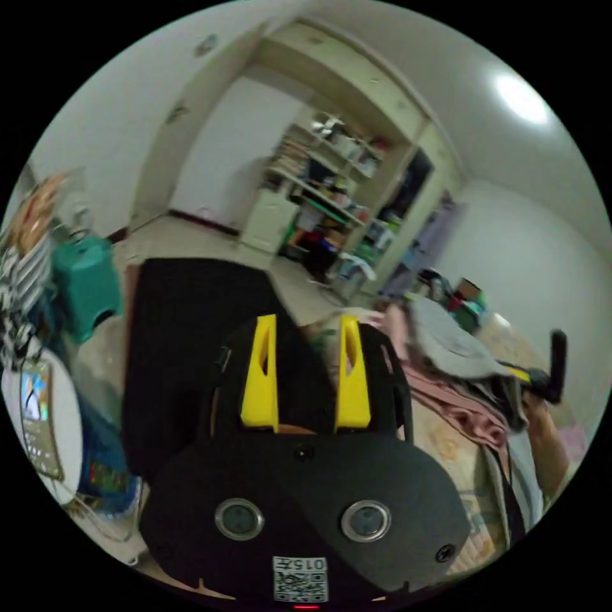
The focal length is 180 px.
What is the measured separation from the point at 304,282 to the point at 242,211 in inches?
50.12

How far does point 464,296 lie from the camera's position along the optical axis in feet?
6.274

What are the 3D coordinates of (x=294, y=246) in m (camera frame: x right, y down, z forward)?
(-0.187, -0.891, 2.302)

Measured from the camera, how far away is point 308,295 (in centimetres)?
191.4

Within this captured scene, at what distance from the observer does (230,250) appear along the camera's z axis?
1812mm

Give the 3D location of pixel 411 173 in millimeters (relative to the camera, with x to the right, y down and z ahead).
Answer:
(1608, -2162, 2000)

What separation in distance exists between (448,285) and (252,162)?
126.15 inches

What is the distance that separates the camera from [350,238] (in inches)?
87.68

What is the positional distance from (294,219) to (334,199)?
0.546 metres

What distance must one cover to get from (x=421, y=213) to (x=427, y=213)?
176 mm

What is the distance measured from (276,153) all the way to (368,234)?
155.3cm

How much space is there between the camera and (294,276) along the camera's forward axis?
2116mm

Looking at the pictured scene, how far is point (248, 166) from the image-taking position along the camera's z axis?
67.49 inches

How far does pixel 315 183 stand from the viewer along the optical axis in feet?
5.655

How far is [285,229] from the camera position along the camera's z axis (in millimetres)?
1843

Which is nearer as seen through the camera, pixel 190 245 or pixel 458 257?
pixel 190 245

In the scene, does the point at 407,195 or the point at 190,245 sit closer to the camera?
the point at 190,245

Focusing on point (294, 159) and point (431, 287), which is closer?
point (294, 159)

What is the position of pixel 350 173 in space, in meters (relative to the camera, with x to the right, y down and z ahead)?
(0.631, -2.051, 2.133)

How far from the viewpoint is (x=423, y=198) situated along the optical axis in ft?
6.740

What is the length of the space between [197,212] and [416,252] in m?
3.595
